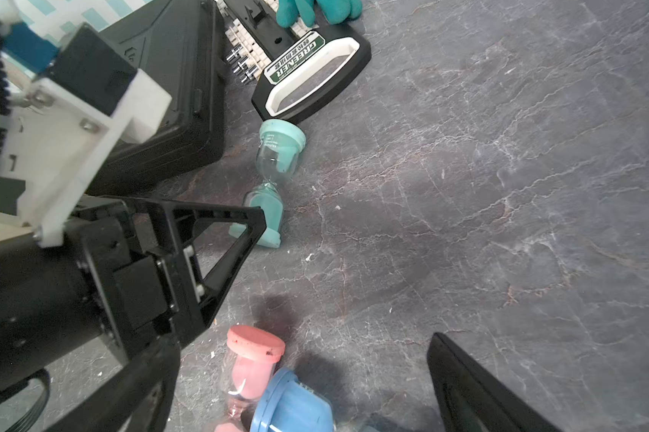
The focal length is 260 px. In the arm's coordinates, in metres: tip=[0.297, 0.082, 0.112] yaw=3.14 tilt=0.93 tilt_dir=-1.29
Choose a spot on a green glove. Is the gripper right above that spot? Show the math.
Green glove: at (339, 3)
Spot straight below the gripper: (356, 342)
Gap right in the picture ≈ 0.011 m, after correcting for the viewing angle (in raw pixels, the point is left of the landing spot)
Gap up in the picture ≈ 0.305 m
Picture right, in the arm's axes = (cos(yaw), sin(yaw)) = (cos(3.14), sin(3.14)) = (-1.000, 0.002)
Picture up, in the arm's axes = (-sin(yaw), cos(yaw)) = (-0.002, -1.000)
Move = gap right · picture right + gap up · picture up = 0.011 · (-1.000, 0.002) + 0.305 · (-0.002, -1.000) = (-0.012, -0.305) m
New position = tip + move = (0.297, 0.082) + (-0.012, -0.305) = (0.285, -0.223) m
Length of the move = √((-0.012)² + (-0.305)²) = 0.305 m
Lined up (within 0.02 m)? 0.305 ≥ 0.02, so no
